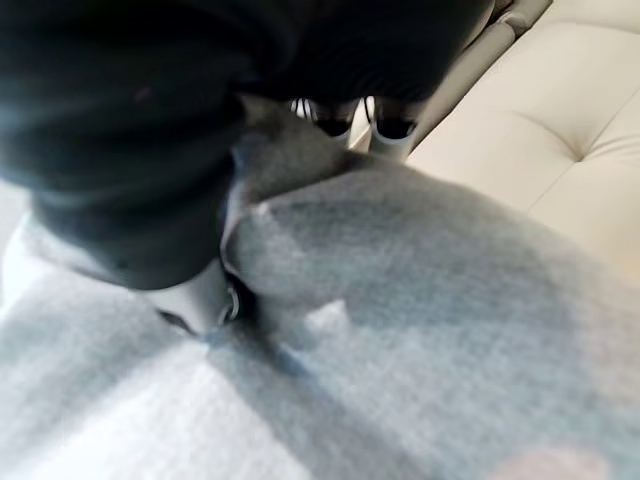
the spot at pixel [144, 104] z-depth (millimeters): 46
the spot at pixel [160, 260] camera distance (millimeters): 67
the spot at pixel [171, 343] range from camera (millimeters): 91
camera depth of the spot at pixel [352, 154] (millimeters): 94
the spot at pixel [139, 374] distance from viewpoint (millimeters): 88
real distance the spot at pixel [160, 260] to the spot at pixel [352, 154] (millimeters): 61
the spot at pixel [471, 277] depth (from camera) (millimeters): 78
